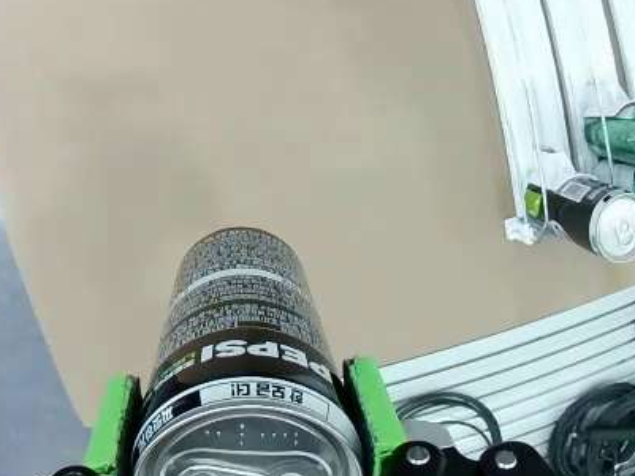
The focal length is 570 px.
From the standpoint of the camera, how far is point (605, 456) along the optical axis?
76.6cm

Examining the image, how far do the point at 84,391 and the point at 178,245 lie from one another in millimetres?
196

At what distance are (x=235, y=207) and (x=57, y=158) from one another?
0.17m

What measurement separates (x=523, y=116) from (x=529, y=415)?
1.540 ft

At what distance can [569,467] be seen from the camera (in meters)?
0.77

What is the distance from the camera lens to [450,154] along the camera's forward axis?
52.1 cm

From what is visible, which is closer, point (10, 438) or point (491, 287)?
point (491, 287)

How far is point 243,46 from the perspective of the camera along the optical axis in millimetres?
483

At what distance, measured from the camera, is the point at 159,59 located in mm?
480

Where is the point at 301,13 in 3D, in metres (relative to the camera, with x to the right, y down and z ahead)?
(-0.011, -0.198, 0.480)

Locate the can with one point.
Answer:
(236, 362)

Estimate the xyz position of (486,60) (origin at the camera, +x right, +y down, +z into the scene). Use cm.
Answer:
(16.0, -16.2, 50.2)

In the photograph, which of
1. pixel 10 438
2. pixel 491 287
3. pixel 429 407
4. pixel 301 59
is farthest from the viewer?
pixel 10 438

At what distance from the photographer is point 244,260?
0.659 feet

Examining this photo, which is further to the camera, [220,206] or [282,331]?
[220,206]

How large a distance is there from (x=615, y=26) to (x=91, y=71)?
513 mm

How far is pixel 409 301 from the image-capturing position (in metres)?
0.55

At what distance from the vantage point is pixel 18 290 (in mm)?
1418
